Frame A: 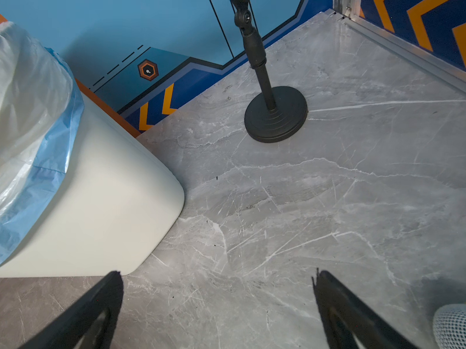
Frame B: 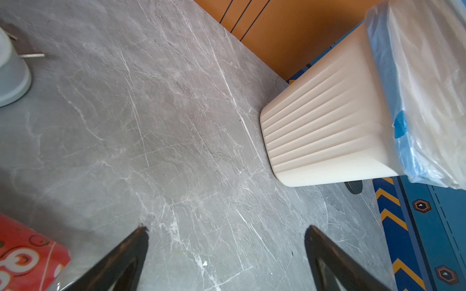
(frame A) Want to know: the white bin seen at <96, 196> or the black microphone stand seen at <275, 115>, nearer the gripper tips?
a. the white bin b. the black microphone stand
a.
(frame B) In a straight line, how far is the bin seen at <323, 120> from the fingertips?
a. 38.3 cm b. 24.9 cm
b.
